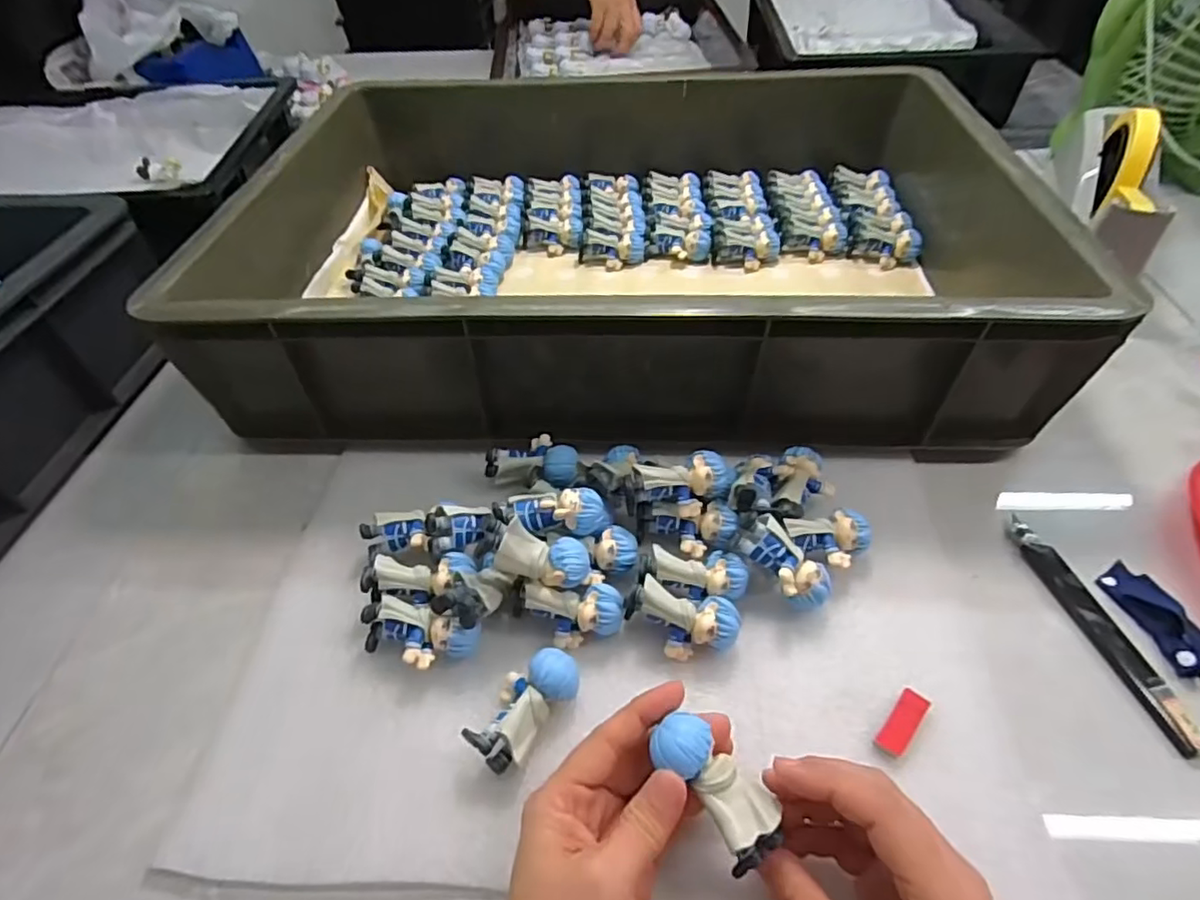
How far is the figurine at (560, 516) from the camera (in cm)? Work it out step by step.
Edges: (493, 512), (610, 513)
Actual size ~ 6.9 cm
Size in pixels = sqrt((610 - 493)**2 + (513 - 512)**2) = 117 px
Focal length ~ 620 px
Depth = focal length * actual size / size in pixels = 620 * 6.9 / 117 = 36.6 cm
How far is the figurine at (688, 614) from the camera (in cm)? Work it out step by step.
Edges: (625, 598), (738, 634)
Actual size ~ 6.5 cm
Size in pixels = sqrt((738 - 625)**2 + (634 - 598)**2) = 119 px
Depth = focal length * actual size / size in pixels = 620 * 6.5 / 119 = 33.9 cm
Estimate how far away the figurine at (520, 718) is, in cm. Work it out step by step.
Edges: (572, 656), (484, 761)
Actual size ~ 7.0 cm
Size in pixels = sqrt((572 - 484)**2 + (761 - 656)**2) = 137 px
Depth = focal length * actual size / size in pixels = 620 * 7.0 / 137 = 31.7 cm
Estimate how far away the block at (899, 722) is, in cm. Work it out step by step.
Edges: (920, 693), (885, 753)
Actual size ~ 3.5 cm
Size in pixels = sqrt((920 - 885)**2 + (753 - 693)**2) = 69 px
Depth = focal length * actual size / size in pixels = 620 * 3.5 / 69 = 31.4 cm
